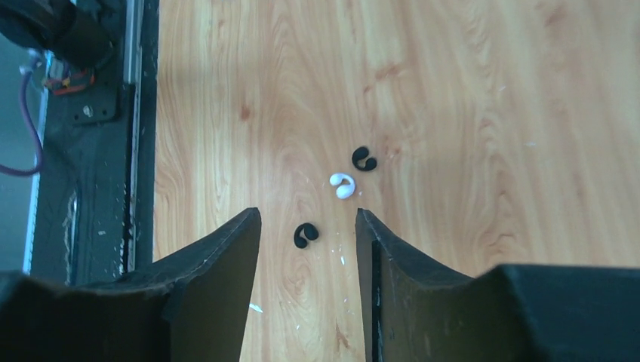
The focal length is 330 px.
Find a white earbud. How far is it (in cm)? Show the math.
Location: (345, 190)
Endpoints: (338, 174), (349, 196)
Size in the image = sqrt((349 - 338)^2 + (196 - 174)^2) = 25 px
Real size ≈ 2.6 cm
Distance = focal length * real size / size in the image = 330 * 2.6 / 25 = 34.3 cm
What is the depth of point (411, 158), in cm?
33.6
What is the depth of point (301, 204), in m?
0.34
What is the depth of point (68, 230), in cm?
38.0
